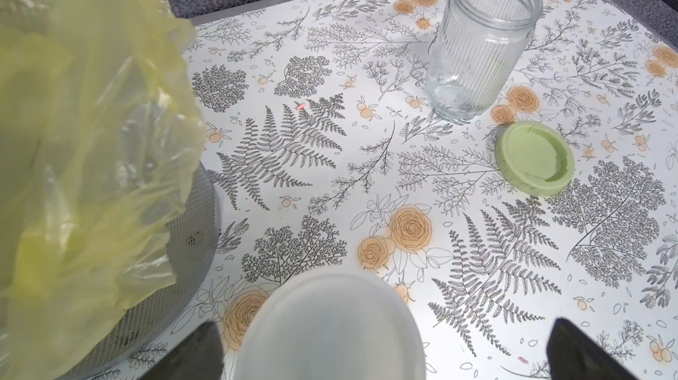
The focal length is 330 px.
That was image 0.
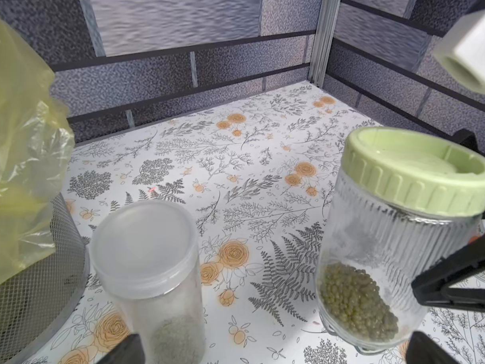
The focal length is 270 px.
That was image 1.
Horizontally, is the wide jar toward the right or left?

left

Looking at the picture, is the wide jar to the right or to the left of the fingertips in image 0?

right

